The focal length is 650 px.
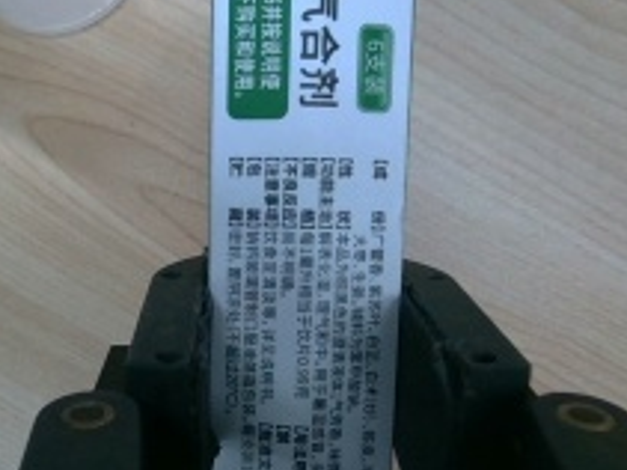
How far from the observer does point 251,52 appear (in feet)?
0.299

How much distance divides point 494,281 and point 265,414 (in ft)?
0.411

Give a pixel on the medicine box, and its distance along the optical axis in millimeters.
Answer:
(310, 135), 92 millimeters

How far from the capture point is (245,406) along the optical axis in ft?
0.305

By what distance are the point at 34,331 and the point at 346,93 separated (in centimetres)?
14.1

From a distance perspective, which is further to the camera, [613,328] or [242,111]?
[613,328]

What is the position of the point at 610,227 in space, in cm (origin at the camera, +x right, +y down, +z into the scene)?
(8.8, -0.2, 20.4)

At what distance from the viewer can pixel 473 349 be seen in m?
0.080

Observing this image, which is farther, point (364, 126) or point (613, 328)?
point (613, 328)

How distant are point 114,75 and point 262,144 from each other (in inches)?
4.47

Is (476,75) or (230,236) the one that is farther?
(476,75)

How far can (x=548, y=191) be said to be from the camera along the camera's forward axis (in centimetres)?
20.2

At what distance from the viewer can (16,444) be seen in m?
0.190

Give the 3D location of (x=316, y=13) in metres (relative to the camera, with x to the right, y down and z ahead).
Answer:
(0.000, -0.030, 0.091)

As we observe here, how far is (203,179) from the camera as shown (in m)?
0.192

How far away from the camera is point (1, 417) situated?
189 millimetres

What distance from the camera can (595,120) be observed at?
202 mm

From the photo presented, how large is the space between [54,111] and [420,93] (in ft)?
0.355
